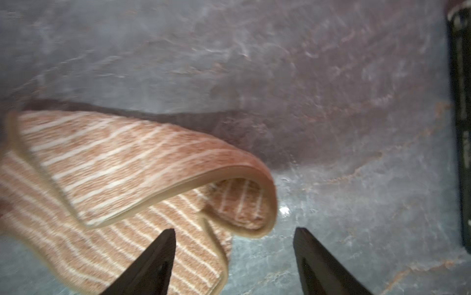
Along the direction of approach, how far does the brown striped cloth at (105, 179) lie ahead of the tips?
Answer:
Around 6.8cm
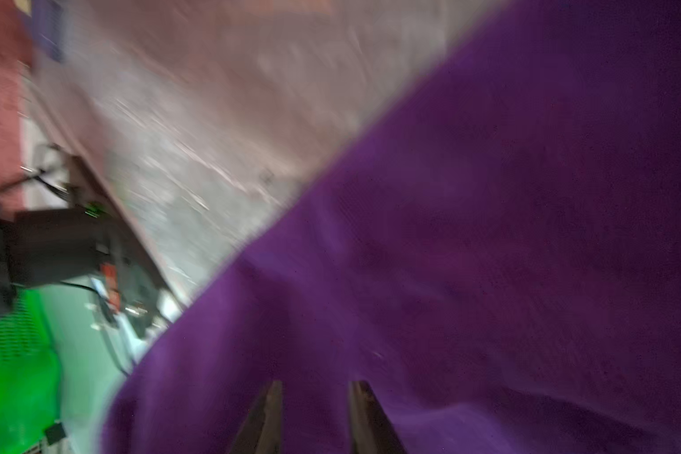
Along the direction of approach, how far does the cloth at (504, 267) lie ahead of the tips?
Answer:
Around 1.9cm
